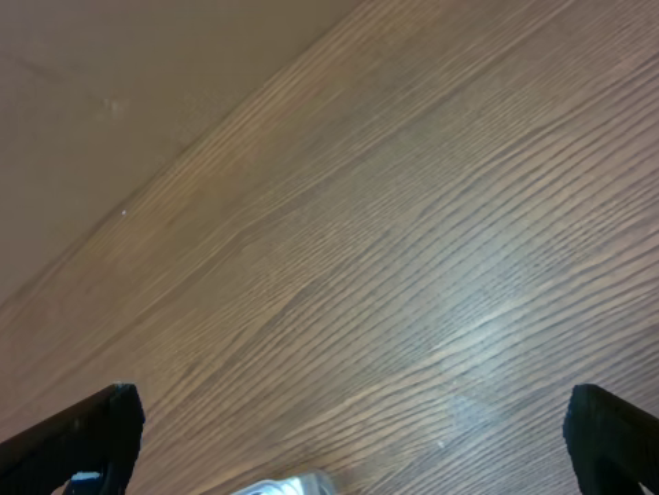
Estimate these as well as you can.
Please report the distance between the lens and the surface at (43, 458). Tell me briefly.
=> Around 6.8 centimeters.
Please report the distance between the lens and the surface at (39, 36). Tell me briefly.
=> Around 38.8 centimeters.
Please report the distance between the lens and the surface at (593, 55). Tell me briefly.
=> Around 38.6 centimeters.
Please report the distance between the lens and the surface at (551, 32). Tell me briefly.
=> Around 40.7 centimeters.
